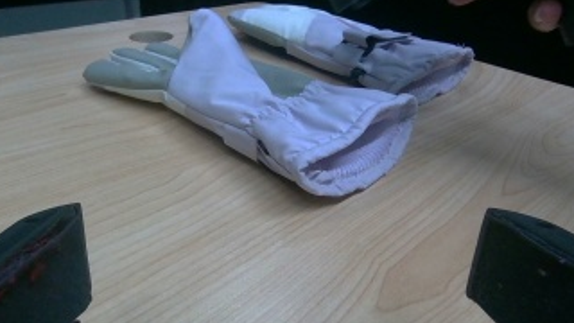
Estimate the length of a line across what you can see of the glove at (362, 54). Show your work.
Physical span ~ 23.9 cm
Edge pixels: (230, 21), (460, 79)
Span in the image = sqrt((460 - 230)**2 + (79 - 21)**2) = 237 px
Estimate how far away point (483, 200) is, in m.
0.22
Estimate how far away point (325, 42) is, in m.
0.35
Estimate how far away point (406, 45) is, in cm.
33.4
